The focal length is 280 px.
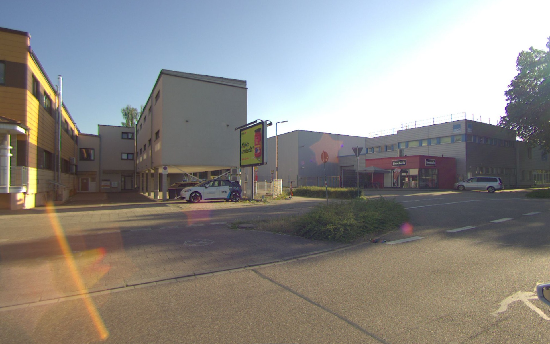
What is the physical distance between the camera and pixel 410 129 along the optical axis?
4243 cm

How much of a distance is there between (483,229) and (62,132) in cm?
3328

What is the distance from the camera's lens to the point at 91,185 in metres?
40.2

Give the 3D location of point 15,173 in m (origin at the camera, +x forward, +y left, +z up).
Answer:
(14.76, 13.72, 0.03)

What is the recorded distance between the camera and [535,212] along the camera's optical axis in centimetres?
1126

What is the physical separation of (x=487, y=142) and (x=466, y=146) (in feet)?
21.3

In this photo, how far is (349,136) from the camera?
6194 centimetres

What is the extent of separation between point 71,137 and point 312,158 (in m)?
38.9

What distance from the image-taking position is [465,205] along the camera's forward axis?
14152 millimetres

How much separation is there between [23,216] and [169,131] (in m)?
13.1

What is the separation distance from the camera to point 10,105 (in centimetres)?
1466

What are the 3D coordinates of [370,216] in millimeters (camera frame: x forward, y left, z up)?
(8920, -2948, -1278)

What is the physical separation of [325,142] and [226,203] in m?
46.4

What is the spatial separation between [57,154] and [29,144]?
304 inches

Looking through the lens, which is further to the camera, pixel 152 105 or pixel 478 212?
pixel 152 105

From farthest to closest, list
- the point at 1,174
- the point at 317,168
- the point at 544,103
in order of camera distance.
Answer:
1. the point at 317,168
2. the point at 544,103
3. the point at 1,174

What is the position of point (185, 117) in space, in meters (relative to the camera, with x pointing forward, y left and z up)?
(22.51, 7.30, 4.35)

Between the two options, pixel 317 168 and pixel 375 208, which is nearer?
pixel 375 208

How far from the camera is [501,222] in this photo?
31.0ft

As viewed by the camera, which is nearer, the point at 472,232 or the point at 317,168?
the point at 472,232

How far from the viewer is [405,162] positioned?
3413cm

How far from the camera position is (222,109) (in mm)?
24150

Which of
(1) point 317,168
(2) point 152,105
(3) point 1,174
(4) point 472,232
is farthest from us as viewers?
(1) point 317,168
